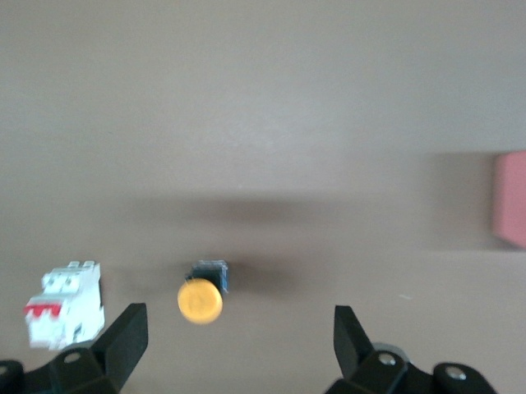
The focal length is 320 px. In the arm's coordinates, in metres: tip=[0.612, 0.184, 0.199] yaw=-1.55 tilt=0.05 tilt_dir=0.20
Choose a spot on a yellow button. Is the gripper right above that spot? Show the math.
Yellow button: pixel (200, 300)
Going straight down, the gripper lands at: (255, 239)
Error right in the picture ≈ -0.048 m
Error up in the picture ≈ -0.038 m
Picture right, in the arm's axes = (cos(yaw), sin(yaw)) = (cos(-1.55), sin(-1.55)) = (0.021, -1.000)
Picture up, in the arm's axes = (-sin(yaw), cos(yaw)) = (1.000, 0.021)
Move = error right × picture right + error up × picture up = -0.048 × (0.021, -1.000) + (-0.038) × (1.000, 0.021) = (-0.039, 0.047) m
Target = tip + move = (0.612, 0.184) + (-0.039, 0.047) = (0.573, 0.231) m
Length of the move = √((-0.039)² + 0.047²) = 0.061 m
Lined up (within 0.02 m)? 0.061 ≥ 0.02, so no
